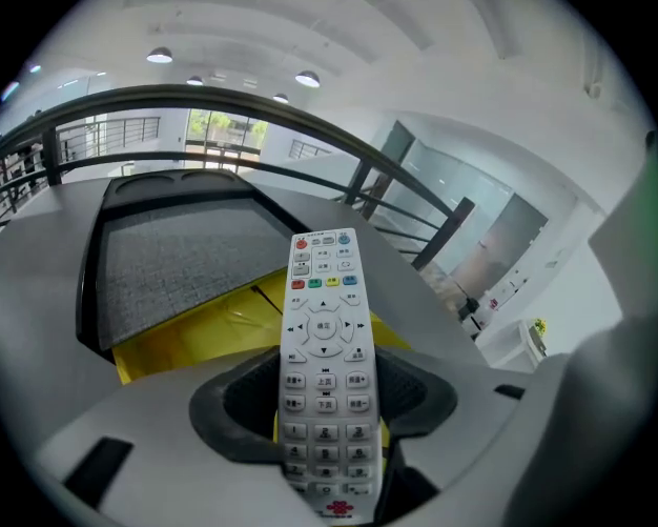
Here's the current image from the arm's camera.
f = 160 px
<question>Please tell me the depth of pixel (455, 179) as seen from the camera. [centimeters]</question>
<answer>Roughly 333.7 centimeters.</answer>
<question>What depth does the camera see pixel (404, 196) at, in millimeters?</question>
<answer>About 4560 millimeters.</answer>
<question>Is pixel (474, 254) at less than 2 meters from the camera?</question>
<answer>No.</answer>
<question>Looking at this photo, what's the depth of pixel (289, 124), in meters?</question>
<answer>Approximately 0.444 meters.</answer>
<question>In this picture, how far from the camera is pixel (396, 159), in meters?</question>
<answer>It's roughly 4.015 meters from the lens.</answer>
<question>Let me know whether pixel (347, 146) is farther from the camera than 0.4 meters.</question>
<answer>Yes.</answer>
